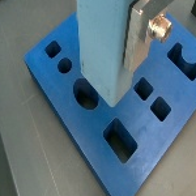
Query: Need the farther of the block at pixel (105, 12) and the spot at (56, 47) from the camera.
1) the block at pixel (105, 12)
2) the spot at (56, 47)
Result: 2)
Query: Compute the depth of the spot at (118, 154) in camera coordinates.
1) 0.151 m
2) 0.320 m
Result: 2)
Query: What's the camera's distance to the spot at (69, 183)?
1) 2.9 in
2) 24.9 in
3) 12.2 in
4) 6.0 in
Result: 3)
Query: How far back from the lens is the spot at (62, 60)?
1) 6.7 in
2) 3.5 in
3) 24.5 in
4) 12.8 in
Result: 4)
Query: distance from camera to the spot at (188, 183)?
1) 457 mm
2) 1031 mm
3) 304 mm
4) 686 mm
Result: 3)
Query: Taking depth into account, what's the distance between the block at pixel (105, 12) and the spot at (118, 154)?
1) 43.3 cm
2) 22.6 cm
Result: 2)
